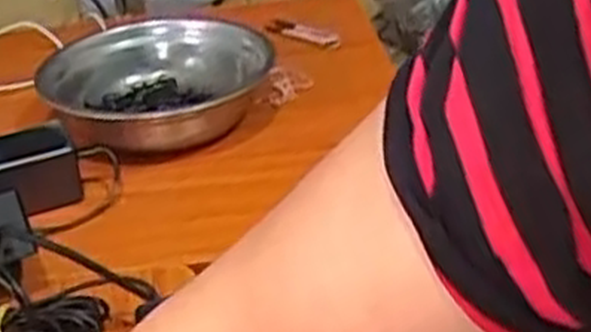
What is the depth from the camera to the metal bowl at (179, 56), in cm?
82.6
